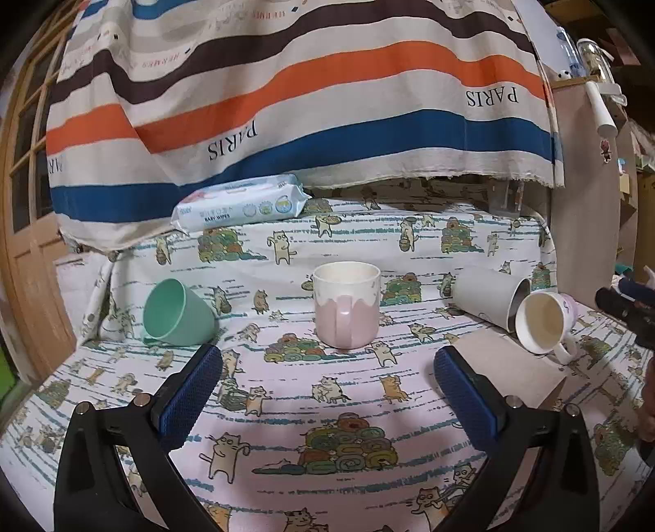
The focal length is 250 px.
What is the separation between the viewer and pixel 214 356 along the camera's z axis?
0.10 meters

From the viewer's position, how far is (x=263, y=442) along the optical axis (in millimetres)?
169

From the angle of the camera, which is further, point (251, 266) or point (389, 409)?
point (251, 266)

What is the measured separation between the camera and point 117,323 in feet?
1.05

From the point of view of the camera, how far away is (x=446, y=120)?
0.31m

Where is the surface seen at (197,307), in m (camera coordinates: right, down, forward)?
(-0.179, 0.047, 0.316)

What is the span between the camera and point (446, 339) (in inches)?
11.83

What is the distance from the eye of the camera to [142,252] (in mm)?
333

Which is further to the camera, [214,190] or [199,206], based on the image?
[214,190]

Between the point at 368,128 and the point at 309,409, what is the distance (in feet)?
1.32

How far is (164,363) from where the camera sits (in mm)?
267

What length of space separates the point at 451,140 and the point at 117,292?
601 millimetres

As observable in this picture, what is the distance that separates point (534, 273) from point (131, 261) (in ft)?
2.72

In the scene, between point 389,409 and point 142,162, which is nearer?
point 389,409

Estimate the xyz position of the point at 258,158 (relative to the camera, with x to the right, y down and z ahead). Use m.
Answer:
(-0.121, -0.204, 0.404)

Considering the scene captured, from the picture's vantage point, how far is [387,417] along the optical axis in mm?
192

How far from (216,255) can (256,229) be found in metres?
0.07

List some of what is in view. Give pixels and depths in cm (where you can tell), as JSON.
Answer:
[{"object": "tipped green cup", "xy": [178, 313]}, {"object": "pink mug", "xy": [347, 305], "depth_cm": 27.2}, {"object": "grey cup", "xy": [489, 296], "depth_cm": 29.4}]
